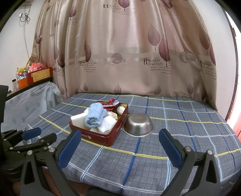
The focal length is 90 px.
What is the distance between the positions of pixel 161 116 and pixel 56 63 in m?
0.894

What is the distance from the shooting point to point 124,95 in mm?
667

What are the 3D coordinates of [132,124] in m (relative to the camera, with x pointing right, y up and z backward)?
(0.043, -0.078, -0.327)

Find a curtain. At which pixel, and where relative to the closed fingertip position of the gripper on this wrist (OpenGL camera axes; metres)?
(128, 45), offset (0.050, 0.409, -0.397)

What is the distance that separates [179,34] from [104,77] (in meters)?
0.634

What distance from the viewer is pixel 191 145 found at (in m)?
0.225

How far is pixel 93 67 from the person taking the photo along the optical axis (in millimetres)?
616

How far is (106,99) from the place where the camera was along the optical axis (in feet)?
2.067

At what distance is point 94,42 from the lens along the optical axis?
21.43 inches

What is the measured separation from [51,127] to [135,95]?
546mm

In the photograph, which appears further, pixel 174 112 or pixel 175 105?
pixel 175 105

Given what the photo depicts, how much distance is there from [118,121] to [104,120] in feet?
0.164

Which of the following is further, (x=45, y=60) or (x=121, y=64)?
(x=45, y=60)

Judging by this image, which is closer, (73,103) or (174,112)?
(174,112)

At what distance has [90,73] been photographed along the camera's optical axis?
2.147 feet

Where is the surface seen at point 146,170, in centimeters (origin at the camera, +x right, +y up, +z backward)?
(6.7, -17.2, -18.2)

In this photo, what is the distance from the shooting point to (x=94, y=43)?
54.7cm

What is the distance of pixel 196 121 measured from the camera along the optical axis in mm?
343

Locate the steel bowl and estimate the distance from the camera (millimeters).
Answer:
[138, 124], 318 millimeters
